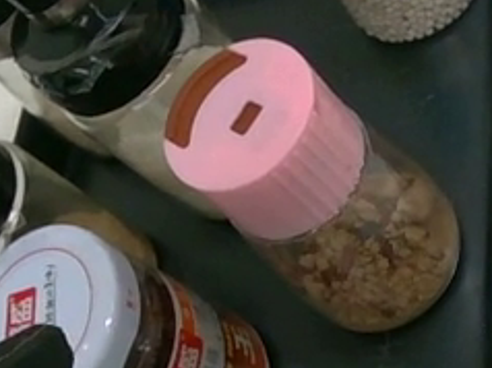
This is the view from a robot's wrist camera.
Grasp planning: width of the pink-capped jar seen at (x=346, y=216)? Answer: about 0.047 m
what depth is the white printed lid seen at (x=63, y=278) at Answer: about 0.238 m
